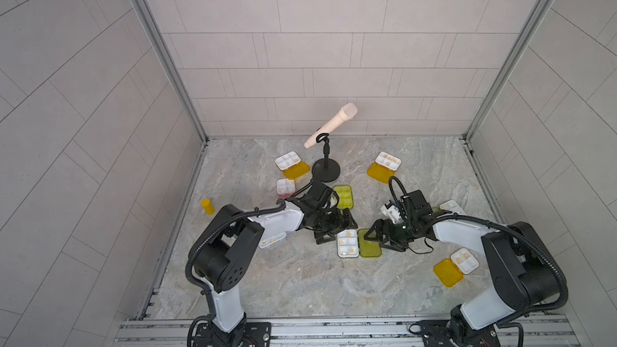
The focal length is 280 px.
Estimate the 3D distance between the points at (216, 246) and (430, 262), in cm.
66.8
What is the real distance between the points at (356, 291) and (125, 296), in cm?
64.2
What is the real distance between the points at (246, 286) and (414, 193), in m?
0.560
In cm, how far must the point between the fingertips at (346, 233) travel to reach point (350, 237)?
4.0
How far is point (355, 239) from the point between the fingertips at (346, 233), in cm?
4.5
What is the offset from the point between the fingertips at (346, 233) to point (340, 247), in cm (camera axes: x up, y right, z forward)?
-4.8, -1.8, 0.2
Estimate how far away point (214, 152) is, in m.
1.157
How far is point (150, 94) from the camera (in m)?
0.911
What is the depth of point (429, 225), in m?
0.682
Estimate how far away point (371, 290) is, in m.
0.825
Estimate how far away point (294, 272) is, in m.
0.856
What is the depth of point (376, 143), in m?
1.216
